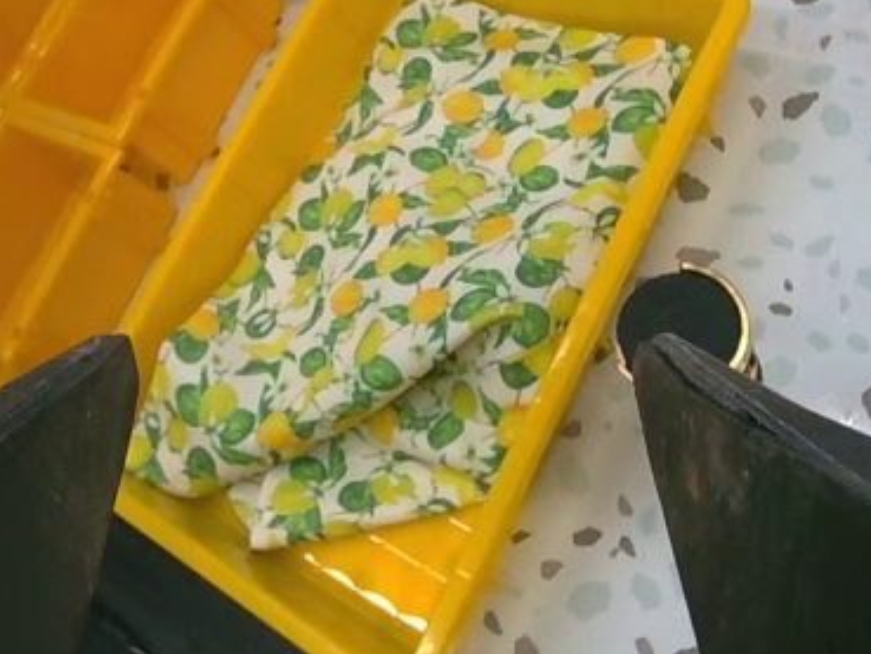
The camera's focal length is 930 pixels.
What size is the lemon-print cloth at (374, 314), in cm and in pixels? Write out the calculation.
True size ≈ 33.0 cm
Edges: (262, 547), (519, 18)
Size in pixels = √((519 − 262)² + (547 − 18)²) = 588 px
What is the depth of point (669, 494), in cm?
12.9
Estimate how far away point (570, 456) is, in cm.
45.4
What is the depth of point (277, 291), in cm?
52.9
